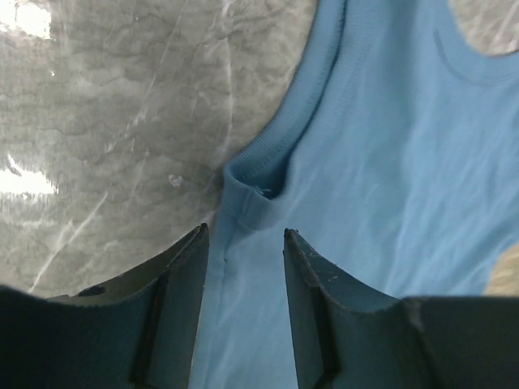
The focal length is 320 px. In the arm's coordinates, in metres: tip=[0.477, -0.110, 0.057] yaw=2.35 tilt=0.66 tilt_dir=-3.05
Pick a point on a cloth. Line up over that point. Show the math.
Cloth: pixel (384, 157)
Where the gripper would land: (216, 202)
Offset right in the image ≈ 0.125 m
Offset up in the image ≈ 0.014 m
Image right, in the arm's axes = (cos(yaw), sin(yaw)) = (cos(2.35), sin(2.35)) = (-0.703, 0.711)
Image up, in the arm's axes = (-sin(yaw), cos(yaw)) = (-0.711, -0.703)
Move = offset right · image right + offset up · image up = 0.125 · (-0.703, 0.711) + 0.014 · (-0.711, -0.703) = (-0.098, 0.079) m
Target = tip + move = (0.477, -0.110) + (-0.098, 0.079) = (0.379, -0.031) m
Length of the move = √((-0.098)² + 0.079²) = 0.126 m
Lined up before the move (within 0.02 m)? 0.126 ≥ 0.02, so no
